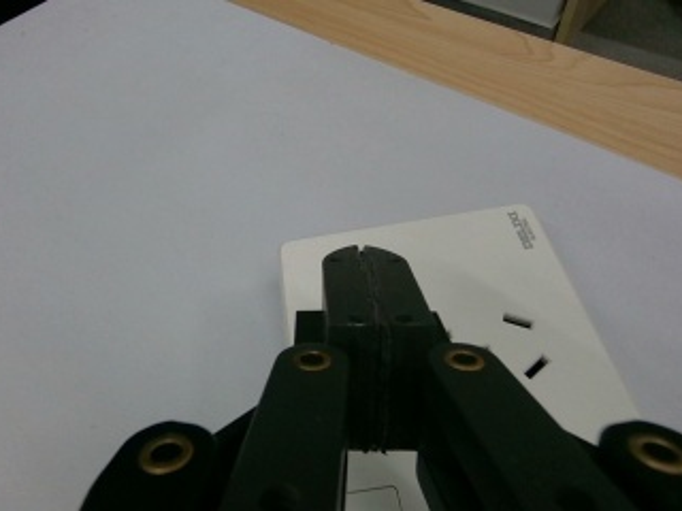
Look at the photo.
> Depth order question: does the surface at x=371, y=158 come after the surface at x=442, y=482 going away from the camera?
yes
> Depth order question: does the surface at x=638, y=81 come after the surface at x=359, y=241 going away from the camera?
yes
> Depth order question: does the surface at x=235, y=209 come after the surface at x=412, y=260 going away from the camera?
yes
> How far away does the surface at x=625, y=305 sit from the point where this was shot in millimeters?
159
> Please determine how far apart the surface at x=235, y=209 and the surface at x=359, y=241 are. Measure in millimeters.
68
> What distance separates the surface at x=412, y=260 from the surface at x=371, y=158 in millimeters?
77
